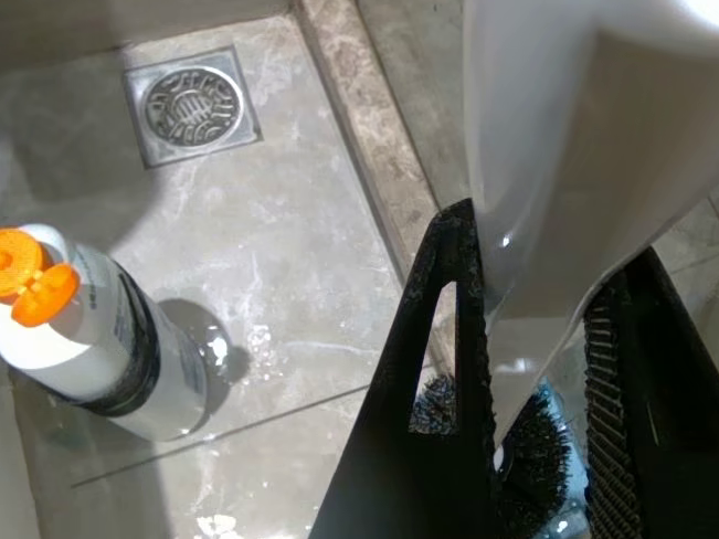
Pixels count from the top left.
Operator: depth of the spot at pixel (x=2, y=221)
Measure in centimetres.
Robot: Maybe 61.7 centimetres.
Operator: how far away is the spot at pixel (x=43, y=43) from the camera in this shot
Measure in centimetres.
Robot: The spot at pixel (x=43, y=43) sits about 64.6 centimetres away.
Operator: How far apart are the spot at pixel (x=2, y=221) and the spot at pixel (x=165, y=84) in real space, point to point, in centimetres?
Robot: The distance is about 17.7 centimetres.
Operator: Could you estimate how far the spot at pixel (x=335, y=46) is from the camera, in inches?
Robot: Looks like 24.6 inches.
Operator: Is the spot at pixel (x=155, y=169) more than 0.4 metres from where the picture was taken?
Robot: yes
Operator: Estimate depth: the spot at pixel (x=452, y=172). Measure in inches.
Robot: The camera is 22.9 inches from the spot at pixel (x=452, y=172).
